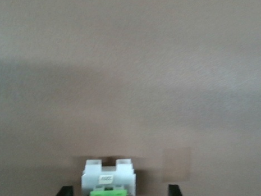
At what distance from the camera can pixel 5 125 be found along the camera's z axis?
0.509 ft

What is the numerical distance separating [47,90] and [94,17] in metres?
0.062

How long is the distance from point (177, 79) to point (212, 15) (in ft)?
0.183

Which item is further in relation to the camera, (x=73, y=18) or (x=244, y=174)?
(x=244, y=174)

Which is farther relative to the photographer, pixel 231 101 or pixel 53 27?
pixel 231 101

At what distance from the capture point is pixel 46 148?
0.160m

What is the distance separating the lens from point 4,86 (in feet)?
0.503

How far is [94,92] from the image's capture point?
16.2cm

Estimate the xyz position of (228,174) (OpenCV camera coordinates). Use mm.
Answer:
(85, 66, 181)

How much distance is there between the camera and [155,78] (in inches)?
6.56

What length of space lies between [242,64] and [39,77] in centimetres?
15.6

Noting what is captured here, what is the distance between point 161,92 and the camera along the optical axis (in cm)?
16.8

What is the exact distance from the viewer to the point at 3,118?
0.155m

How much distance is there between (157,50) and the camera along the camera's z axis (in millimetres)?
165

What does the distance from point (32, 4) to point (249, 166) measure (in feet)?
0.696

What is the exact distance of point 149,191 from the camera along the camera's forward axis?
17.3cm

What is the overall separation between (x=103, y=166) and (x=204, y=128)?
8.6cm

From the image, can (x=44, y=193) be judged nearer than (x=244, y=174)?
Yes

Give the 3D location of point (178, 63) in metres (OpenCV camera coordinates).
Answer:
(0.037, -0.026, 0.168)

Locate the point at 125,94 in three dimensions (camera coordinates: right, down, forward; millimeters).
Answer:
(-4, -3, 165)

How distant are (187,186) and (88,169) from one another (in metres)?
0.085
